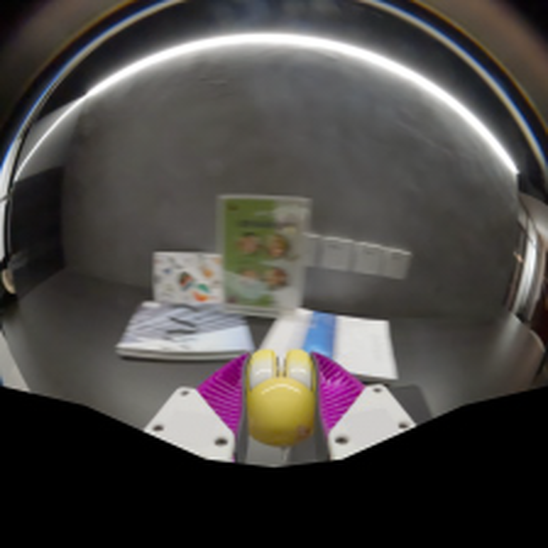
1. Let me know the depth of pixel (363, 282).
62.3 cm
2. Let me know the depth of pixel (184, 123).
48.0 cm
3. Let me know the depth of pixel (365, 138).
48.2 cm
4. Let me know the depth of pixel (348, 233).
57.8 cm
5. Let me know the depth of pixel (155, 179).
53.8 cm
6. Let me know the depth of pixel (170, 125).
48.1 cm
